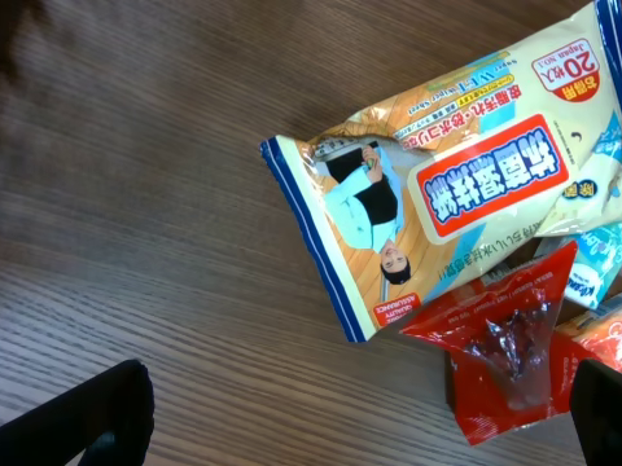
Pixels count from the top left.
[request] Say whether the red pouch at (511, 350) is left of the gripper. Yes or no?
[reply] no
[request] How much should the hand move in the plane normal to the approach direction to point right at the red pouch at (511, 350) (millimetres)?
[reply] right: 87 mm; down: 95 mm
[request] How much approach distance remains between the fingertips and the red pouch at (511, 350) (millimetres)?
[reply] 118 mm
